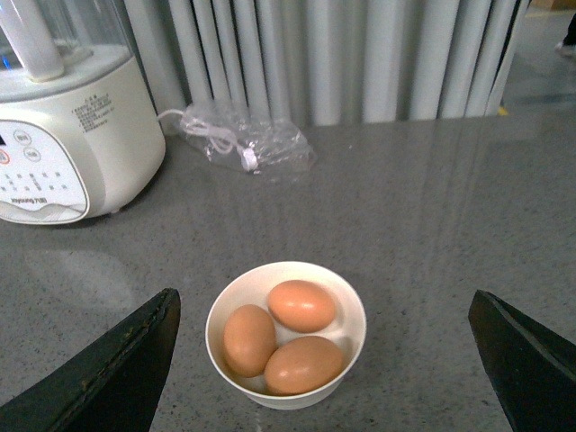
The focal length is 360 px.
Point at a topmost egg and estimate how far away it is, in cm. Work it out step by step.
Pixel: (301, 305)
Endpoints: (268, 306), (335, 306)
Span in pixels = 335 − 268 = 67 px
Actual span ≈ 5.3 cm
Distance = focal length × actual span / span in pixels = 360 × 5.3 / 67 = 28.5 cm
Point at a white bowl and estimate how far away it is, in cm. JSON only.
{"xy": [250, 288], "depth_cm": 29.7}
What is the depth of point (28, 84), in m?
0.351
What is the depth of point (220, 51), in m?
0.548
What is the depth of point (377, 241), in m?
0.385
